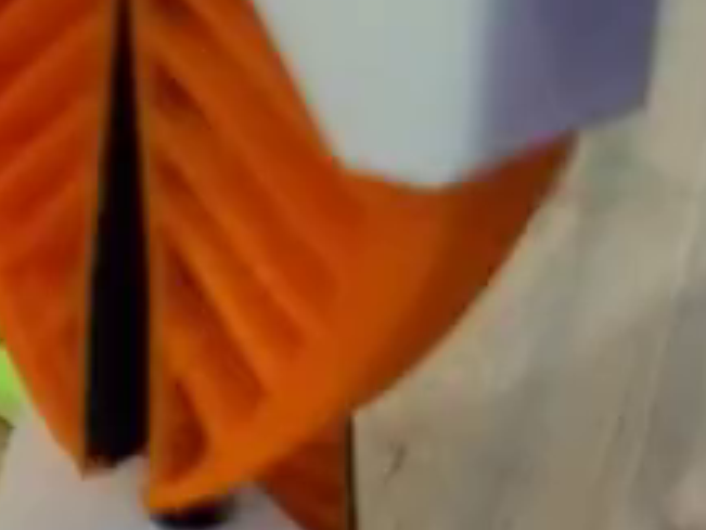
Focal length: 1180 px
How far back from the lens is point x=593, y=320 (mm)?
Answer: The camera is 434 mm from point x=593, y=320.
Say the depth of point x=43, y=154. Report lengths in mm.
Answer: Its depth is about 145 mm.
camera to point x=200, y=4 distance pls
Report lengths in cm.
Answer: Around 12.2 cm.
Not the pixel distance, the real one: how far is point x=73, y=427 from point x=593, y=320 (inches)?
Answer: 12.0 in
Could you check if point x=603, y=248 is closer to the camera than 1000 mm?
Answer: yes
